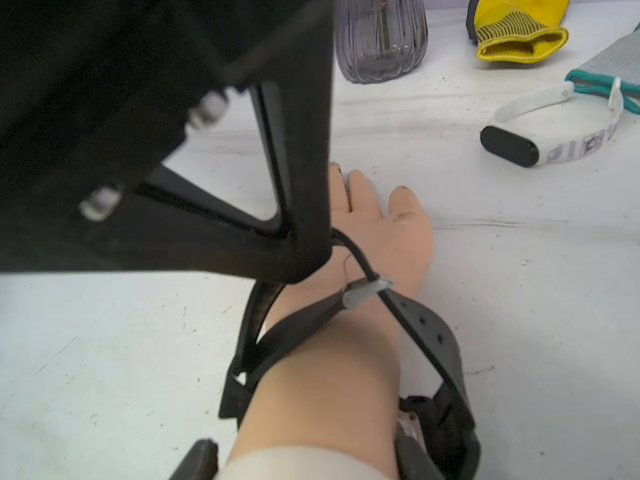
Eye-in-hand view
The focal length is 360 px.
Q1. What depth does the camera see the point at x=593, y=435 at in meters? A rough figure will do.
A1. Roughly 0.13 metres.

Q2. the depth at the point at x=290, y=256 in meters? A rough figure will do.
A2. Roughly 0.09 metres.

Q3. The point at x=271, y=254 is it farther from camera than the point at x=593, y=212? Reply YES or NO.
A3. NO.

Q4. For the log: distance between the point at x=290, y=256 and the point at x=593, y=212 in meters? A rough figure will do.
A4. Roughly 0.20 metres.

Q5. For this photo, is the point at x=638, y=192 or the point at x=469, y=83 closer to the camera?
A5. The point at x=638, y=192.

